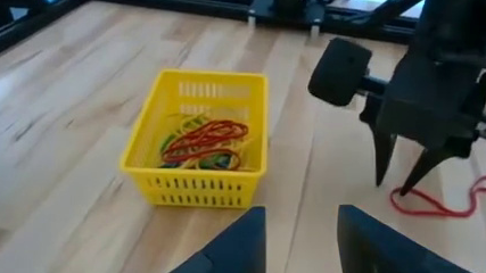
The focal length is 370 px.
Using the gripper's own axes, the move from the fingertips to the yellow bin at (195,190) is 7.3 centimetres left, 7.1 centimetres down and 17.6 centimetres forward.
